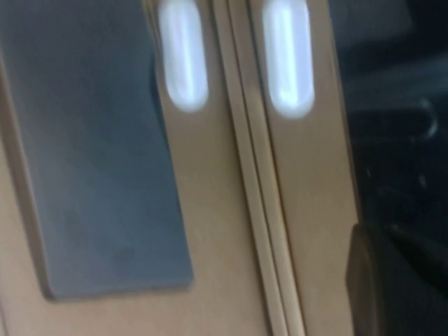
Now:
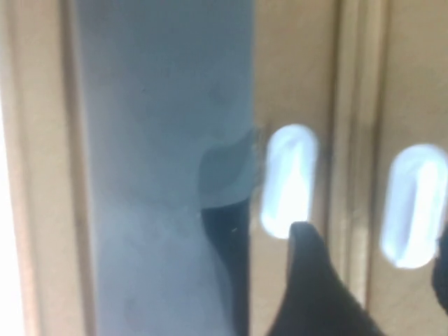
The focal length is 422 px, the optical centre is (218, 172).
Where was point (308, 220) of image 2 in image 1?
[206, 85]
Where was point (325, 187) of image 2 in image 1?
[215, 51]
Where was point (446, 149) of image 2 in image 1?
out of view
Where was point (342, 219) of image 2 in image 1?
[234, 76]
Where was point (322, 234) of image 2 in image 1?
[220, 96]
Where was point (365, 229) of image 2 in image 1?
[255, 81]
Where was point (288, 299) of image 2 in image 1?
on the gripper
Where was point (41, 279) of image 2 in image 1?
out of view
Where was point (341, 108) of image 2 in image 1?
out of view
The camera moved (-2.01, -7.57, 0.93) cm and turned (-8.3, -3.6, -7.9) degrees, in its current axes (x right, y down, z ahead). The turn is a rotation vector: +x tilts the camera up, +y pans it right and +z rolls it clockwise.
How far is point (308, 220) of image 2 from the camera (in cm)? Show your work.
Same point in image 1: (206, 85)
Lens distortion: small
Corrected for the turn = (206, 85) rotated by (8.3, 3.6, 7.9) degrees = (249, 20)
Disparity in y = 20 - 220 = -200 px
Pixels from centre = 20 - 172 = -152 px
Depth = (focal length * move down - pixels from centre * move ahead) / disparity = (422 * (-7.57) - (-152) * 0.93) / (-200) = (-3194.54 - (-141.36)) / (-200) = -3053.18 / (-200) = 15.3 cm
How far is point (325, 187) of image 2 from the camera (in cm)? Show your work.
Same point in image 1: (215, 51)
Lens distortion: small
Corrected for the turn = (215, 51) rotated by (8.3, 3.6, 7.9) degrees = (264, -16)
Disparity in y = -16 - 187 = -203 px
Pixels from centre = -16 - 172 = -188 px
Depth = (focal length * move down - pixels from centre * move ahead) / disparity = (422 * (-7.57) - (-188) * 0.93) / (-203) = (-3194.54 - (-174.84)) / (-203) = -3019.7 / (-203) = 14.9 cm
